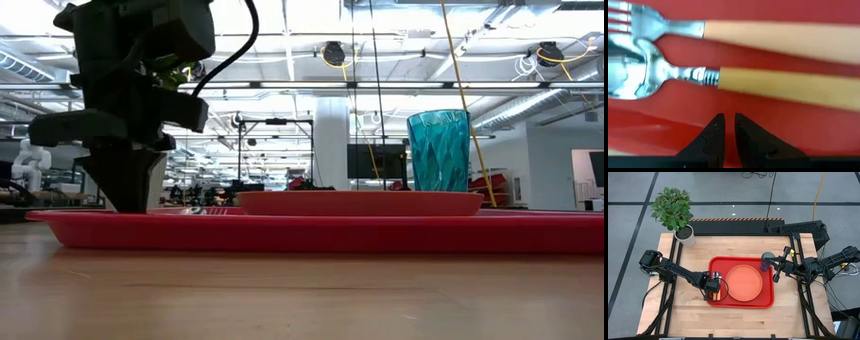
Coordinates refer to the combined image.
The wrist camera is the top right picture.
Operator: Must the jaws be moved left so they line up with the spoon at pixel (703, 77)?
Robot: Yes.
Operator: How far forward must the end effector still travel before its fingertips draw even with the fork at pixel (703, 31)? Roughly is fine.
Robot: Approximately 2 cm.
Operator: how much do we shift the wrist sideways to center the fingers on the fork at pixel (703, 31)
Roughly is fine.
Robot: 2 cm left.
